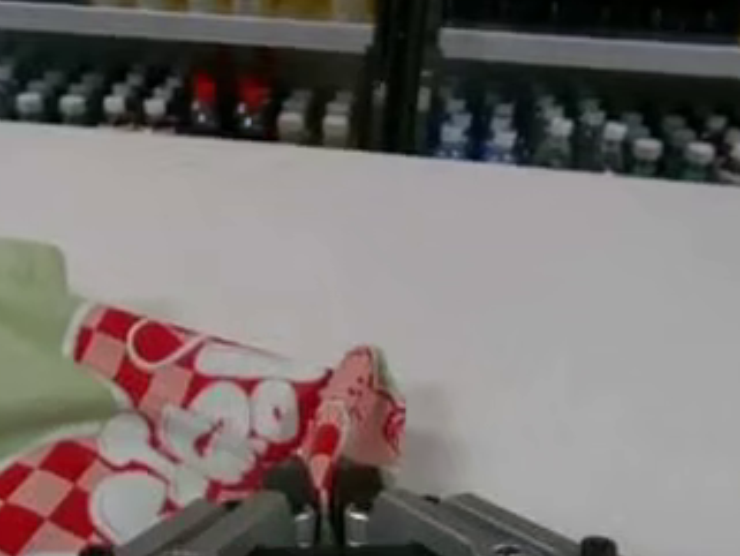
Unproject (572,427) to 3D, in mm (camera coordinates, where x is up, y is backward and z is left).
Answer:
(-53, -276, -71)

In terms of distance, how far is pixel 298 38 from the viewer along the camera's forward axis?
1.133m

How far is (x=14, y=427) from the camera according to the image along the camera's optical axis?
229 mm

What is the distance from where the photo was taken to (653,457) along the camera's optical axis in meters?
0.267

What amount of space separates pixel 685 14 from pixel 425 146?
40.9cm

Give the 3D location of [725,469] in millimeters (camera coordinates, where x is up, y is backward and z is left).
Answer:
(-65, -265, -119)

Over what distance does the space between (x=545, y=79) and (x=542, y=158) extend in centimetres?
23.4

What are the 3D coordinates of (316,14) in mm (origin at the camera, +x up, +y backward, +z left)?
(391, -1156, 82)

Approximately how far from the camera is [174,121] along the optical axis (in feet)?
4.029

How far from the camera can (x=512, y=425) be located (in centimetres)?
27.4

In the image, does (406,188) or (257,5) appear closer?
(406,188)

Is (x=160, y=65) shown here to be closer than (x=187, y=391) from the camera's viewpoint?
No

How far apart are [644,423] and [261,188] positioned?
23.8 cm

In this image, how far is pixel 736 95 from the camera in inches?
54.77

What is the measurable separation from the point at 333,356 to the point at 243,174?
0.181 meters

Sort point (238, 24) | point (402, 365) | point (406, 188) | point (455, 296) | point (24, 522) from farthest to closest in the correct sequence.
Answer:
point (238, 24)
point (406, 188)
point (455, 296)
point (402, 365)
point (24, 522)

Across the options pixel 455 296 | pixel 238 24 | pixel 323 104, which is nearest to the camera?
pixel 455 296

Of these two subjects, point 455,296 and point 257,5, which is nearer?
point 455,296

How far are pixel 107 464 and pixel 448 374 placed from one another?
0.130 meters

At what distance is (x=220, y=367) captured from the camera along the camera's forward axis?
0.243 m

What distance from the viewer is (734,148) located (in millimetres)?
1224

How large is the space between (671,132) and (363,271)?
3.493 feet

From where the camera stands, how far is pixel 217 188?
42.2cm
